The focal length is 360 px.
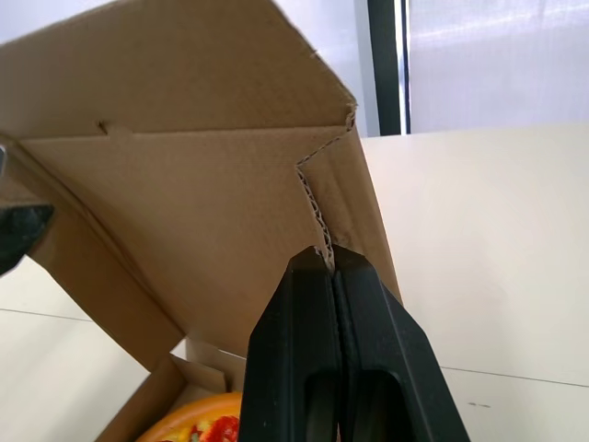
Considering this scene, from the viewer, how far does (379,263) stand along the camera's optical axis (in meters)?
0.10

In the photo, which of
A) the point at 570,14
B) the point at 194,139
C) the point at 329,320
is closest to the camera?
the point at 329,320

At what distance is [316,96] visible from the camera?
0.08 meters

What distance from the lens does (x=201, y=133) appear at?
0.11 metres

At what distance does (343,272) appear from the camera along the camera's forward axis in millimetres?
76

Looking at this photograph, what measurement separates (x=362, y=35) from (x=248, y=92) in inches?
26.05

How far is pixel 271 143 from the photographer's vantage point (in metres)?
0.09

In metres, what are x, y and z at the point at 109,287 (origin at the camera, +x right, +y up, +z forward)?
(-0.120, -0.043, 0.231)

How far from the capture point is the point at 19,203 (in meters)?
0.17

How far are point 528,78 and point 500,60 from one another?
0.195 ft

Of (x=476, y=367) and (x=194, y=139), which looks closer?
(x=194, y=139)

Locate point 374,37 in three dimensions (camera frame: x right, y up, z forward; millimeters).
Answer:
(140, 331, 644)

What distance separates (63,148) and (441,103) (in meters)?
0.69

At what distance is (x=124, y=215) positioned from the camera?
0.19 metres

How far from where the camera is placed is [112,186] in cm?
17.1

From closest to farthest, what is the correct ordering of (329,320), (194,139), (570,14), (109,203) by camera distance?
(329,320) < (194,139) < (109,203) < (570,14)

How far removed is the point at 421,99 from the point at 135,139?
0.68m

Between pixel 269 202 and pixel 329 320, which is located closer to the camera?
pixel 329 320

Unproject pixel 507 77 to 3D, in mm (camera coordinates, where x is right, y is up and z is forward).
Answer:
(374, 254, 632)

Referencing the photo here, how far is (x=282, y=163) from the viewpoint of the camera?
9.8 cm

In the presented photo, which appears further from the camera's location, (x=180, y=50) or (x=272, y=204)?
(x=272, y=204)

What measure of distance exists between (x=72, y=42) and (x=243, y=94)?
0.163ft

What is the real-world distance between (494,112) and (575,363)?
56.1 cm
